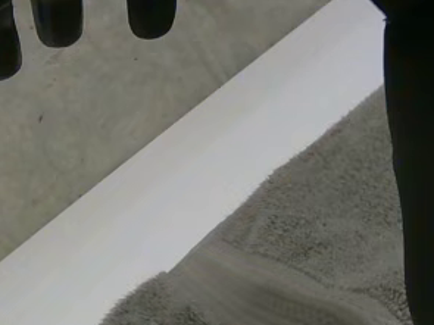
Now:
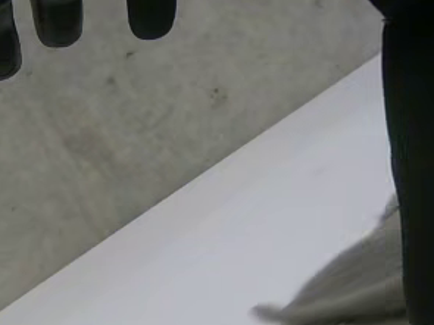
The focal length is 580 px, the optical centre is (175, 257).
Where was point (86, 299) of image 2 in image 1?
[224, 129]
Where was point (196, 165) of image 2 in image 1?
[307, 6]
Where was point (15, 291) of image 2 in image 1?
[142, 139]
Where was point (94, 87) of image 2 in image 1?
out of view
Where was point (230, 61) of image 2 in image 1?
out of view
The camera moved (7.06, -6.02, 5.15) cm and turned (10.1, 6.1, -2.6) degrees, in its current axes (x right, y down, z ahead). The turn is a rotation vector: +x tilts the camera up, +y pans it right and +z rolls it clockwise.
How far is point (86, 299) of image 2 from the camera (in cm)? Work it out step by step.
Same point in image 1: (224, 129)
Lens distortion: small
Without the rotation = (224, 129) rotated by (-10.1, -6.1, 2.6) degrees = (165, 234)
Shift in x = 165 − 86 = 79 px
Pixels from centre = 165 − 175 = -10 px
Depth = (focal length × move right − pixels from centre × move ahead) ÷ shift = (580 × 7.06 − (-10) × 5.15) ÷ 79 = (4094.8 − (-51.5)) ÷ 79 = 4146.3 ÷ 79 = 52.5 cm
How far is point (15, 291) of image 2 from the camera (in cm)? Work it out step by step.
Same point in image 1: (142, 139)
Lens distortion: small
Without the rotation = (142, 139) rotated by (-10.1, -6.1, 2.6) degrees = (84, 239)
Shift in x = 84 − 15 = 69 px
Pixels from centre = 84 − 175 = -91 px
Depth = (focal length × move right − pixels from centre × move ahead) ÷ shift = (580 × 7.06 − (-91) × 5.15) ÷ 69 = (4094.8 − (-468.65)) ÷ 69 = 4563.45 ÷ 69 = 66.1 cm
